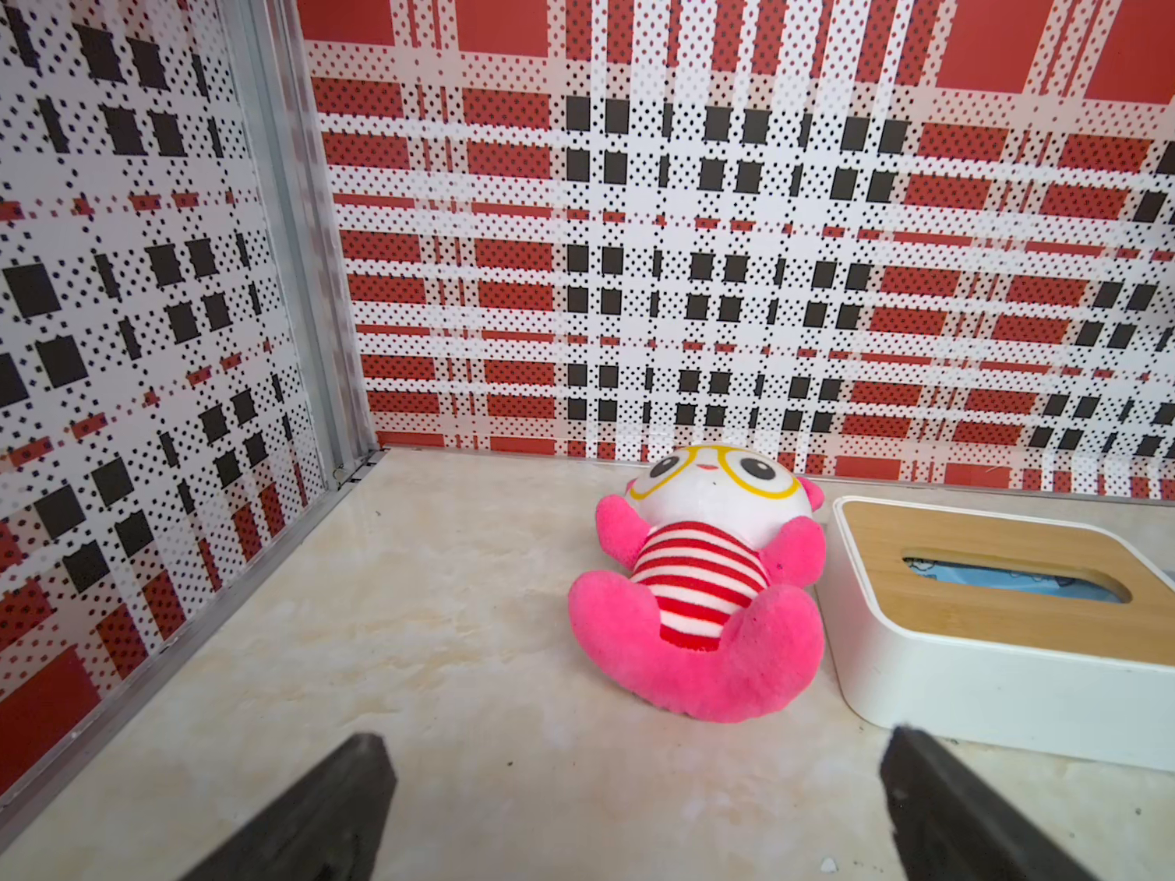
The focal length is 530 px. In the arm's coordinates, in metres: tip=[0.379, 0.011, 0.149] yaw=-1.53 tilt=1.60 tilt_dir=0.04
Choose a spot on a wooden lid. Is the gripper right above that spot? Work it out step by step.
Wooden lid: at (1028, 639)
Spot straight below the gripper: below the image
Offset right in the image ≈ 0.189 m
Offset up in the image ≈ 0.127 m
Image right, in the arm's axes = (cos(yaw), sin(yaw)) = (cos(-1.53), sin(-1.53)) = (0.041, -0.999)
Image up, in the arm's axes = (-sin(yaw), cos(yaw)) = (0.999, 0.041)
Move = offset right · image right + offset up · image up = 0.189 · (0.041, -0.999) + 0.127 · (0.999, 0.041) = (0.135, -0.184) m
New position = tip + move = (0.379, 0.011) + (0.135, -0.184) = (0.514, -0.173) m
Distance to move = √(0.135² + (-0.184)²) = 0.228 m
Lined up (within 0.02 m)? 0.228 ≥ 0.02, so no
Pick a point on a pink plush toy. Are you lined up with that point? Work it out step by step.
Pink plush toy: at (695, 598)
Spot straight below the gripper: below the image
Offset right in the image ≈ 0.033 m
Offset up in the image ≈ 0.138 m
Image right, in the arm's axes = (cos(yaw), sin(yaw)) = (cos(-1.53), sin(-1.53)) = (0.041, -0.999)
Image up, in the arm's axes = (-sin(yaw), cos(yaw)) = (0.999, 0.041)
Move = offset right · image right + offset up · image up = 0.033 · (0.041, -0.999) + 0.138 · (0.999, 0.041) = (0.139, -0.027) m
New position = tip + move = (0.379, 0.011) + (0.139, -0.027) = (0.518, -0.016) m
Distance to move = √(0.139² + (-0.027)²) = 0.142 m
Lined up (within 0.02 m)? 0.142 ≥ 0.02, so no
